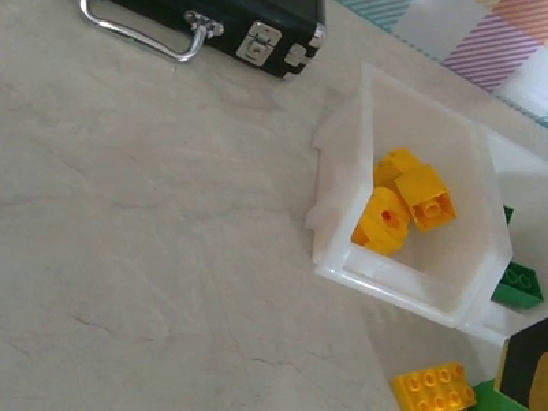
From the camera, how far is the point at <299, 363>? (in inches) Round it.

14 in

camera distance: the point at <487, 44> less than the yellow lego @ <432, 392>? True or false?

false

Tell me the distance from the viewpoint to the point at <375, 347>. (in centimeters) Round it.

39 cm

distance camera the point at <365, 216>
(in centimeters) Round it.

41 cm

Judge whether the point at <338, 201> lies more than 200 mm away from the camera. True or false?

true

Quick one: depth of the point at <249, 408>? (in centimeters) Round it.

32 cm

